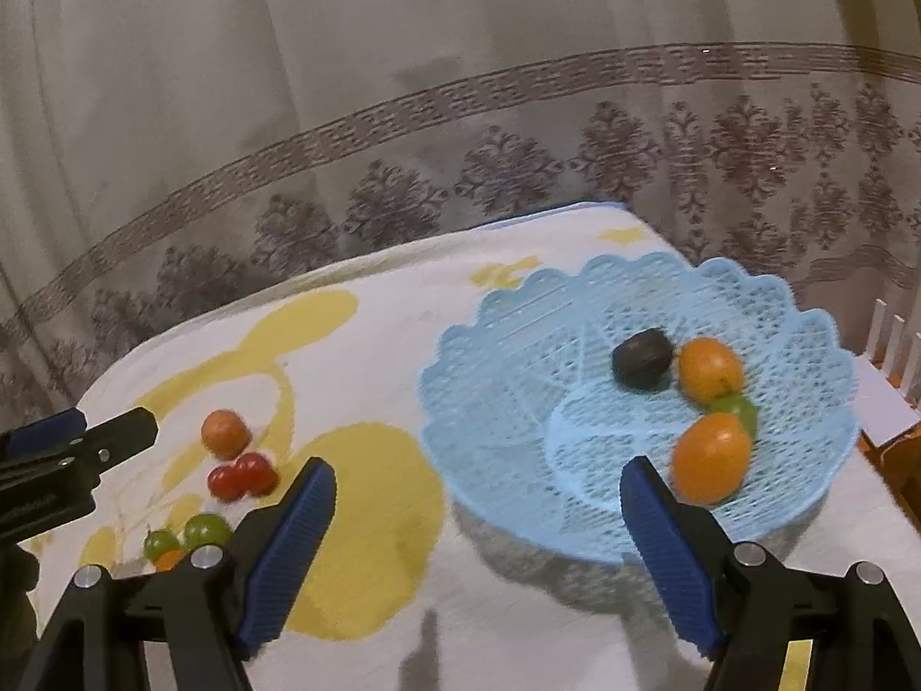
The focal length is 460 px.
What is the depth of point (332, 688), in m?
0.161
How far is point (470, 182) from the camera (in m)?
0.583
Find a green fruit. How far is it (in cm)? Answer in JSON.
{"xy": [738, 411], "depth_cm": 19.3}
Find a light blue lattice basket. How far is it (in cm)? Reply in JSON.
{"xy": [517, 365], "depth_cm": 27.6}
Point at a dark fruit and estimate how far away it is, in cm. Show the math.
Position in the image: (640, 359)
Endpoints: (643, 330), (643, 392)
Size in pixels = 392 − 330 = 62 px
Real size ≈ 3.6 cm
Distance from the camera = focal length × real size / size in pixels = 460 × 3.6 / 62 = 26.7 cm
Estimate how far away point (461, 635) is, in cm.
17.1
